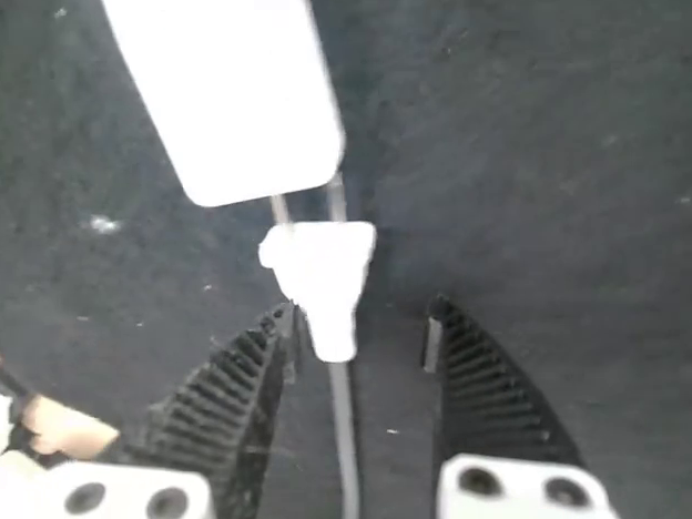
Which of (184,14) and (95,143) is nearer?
(184,14)

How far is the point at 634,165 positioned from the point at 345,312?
7.0cm

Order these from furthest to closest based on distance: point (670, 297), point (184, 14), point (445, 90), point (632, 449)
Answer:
point (632, 449), point (670, 297), point (445, 90), point (184, 14)

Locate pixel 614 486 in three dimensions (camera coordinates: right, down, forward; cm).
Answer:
(8.5, 7.1, 16.2)

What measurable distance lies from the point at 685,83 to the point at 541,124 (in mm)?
27

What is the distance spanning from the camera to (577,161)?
109 millimetres

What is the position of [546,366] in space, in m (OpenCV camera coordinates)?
(0.054, 0.029, 0.138)

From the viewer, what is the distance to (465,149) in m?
0.109

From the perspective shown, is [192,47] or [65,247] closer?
[192,47]

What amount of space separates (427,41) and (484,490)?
0.081 metres

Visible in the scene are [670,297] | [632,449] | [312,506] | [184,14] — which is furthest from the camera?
[312,506]

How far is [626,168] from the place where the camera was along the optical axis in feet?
0.356

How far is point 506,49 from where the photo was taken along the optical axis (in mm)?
98

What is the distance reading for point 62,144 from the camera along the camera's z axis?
0.383 feet

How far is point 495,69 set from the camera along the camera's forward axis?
0.100 m

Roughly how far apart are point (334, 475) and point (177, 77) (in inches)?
5.27

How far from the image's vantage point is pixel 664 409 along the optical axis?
14.3 centimetres

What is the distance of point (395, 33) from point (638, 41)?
4.6 cm

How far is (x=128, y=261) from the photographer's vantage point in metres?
0.133

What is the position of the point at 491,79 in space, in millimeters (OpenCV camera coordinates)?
(29, -36, 101)

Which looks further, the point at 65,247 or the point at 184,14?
the point at 65,247

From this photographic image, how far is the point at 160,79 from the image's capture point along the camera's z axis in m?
0.089
